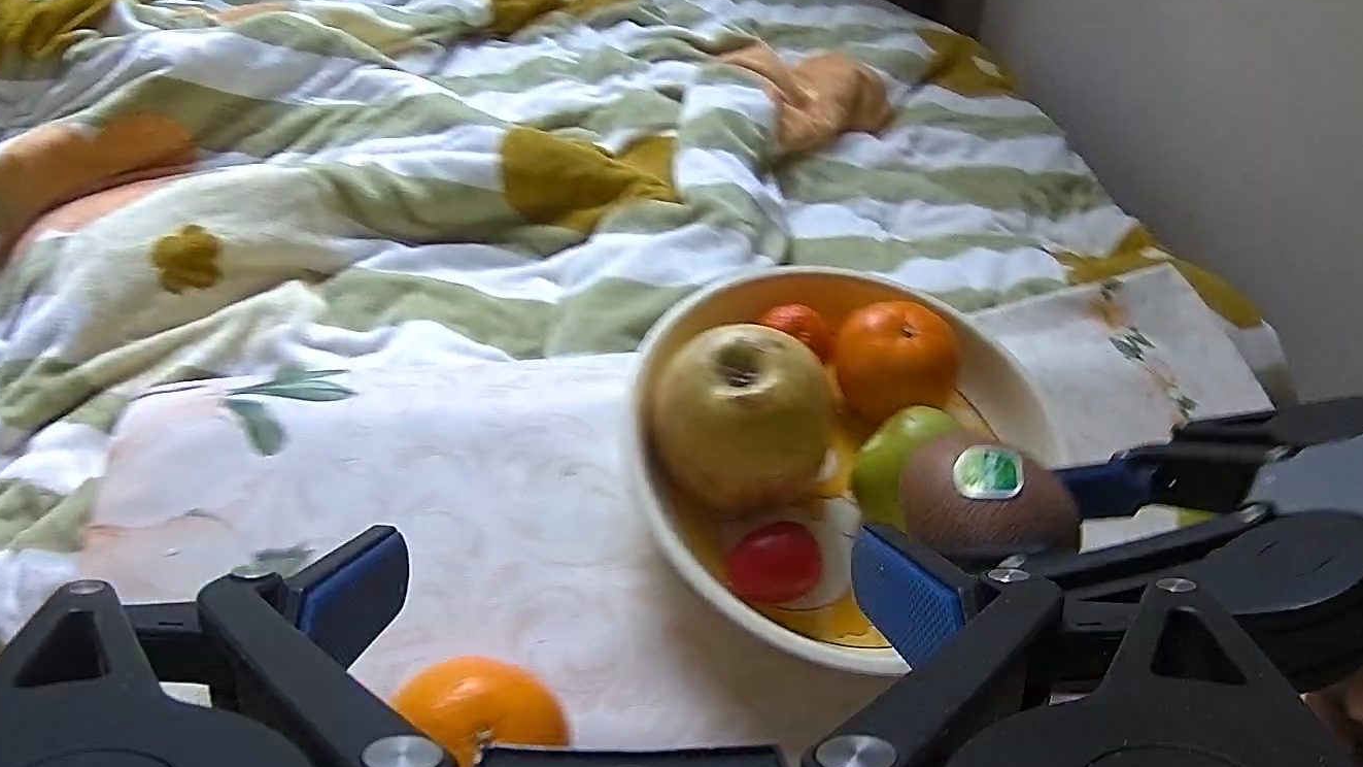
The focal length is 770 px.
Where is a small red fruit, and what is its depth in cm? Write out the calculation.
Pixel: (774, 564)
Edge pixels: (760, 528), (787, 602)
Size in the image = sqrt((787 - 760)**2 + (602 - 528)**2) = 79 px
Actual size ~ 2.8 cm
Distance from the camera = focal length * actual size / size in the image = 770 * 2.8 / 79 = 27.3 cm
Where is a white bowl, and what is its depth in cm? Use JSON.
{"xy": [997, 387], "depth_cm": 33.4}
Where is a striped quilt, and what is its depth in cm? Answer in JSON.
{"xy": [413, 149], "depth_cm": 68.8}
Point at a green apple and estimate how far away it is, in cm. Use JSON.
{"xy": [877, 470], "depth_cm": 27.3}
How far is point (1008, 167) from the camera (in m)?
0.835
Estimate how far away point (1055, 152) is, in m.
0.858
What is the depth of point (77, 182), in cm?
62.1
